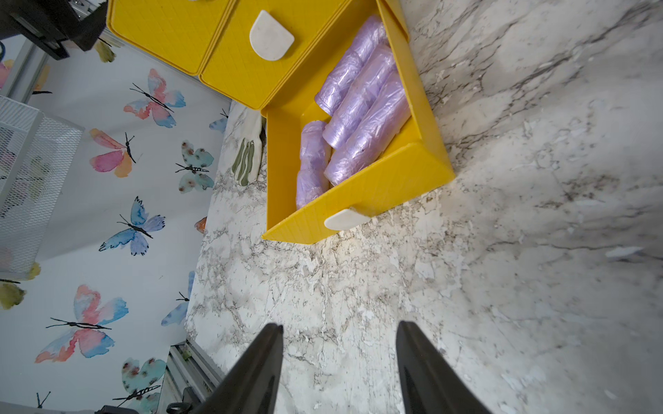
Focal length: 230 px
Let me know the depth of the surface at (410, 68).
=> About 7.7 in
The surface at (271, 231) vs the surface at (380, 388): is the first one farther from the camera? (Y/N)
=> Y
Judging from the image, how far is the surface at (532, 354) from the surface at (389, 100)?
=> About 7.4 in
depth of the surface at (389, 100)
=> About 7.9 in
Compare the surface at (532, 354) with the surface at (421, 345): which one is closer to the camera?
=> The surface at (421, 345)
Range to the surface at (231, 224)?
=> About 19.7 in
